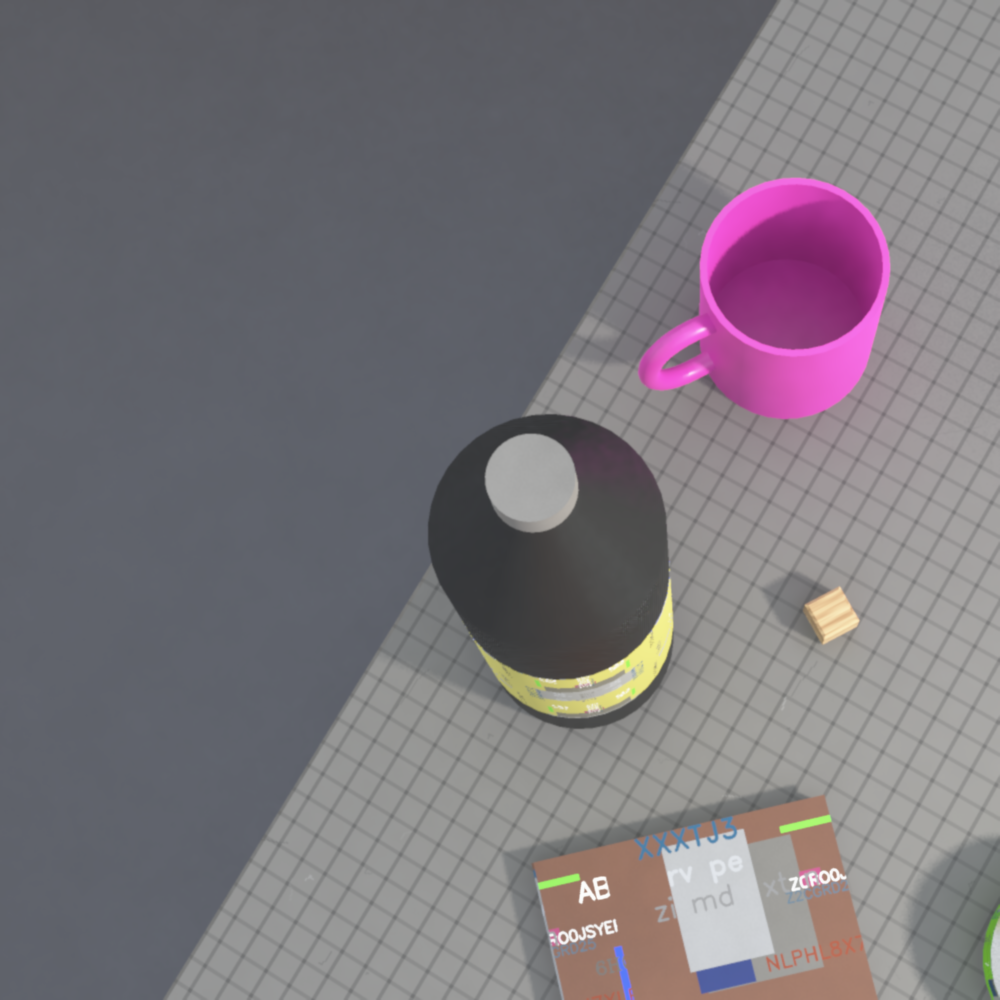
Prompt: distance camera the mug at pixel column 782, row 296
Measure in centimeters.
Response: 102.1

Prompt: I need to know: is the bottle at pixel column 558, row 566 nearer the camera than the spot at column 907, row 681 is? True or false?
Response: True.

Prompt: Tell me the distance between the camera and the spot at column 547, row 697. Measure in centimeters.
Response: 88.9

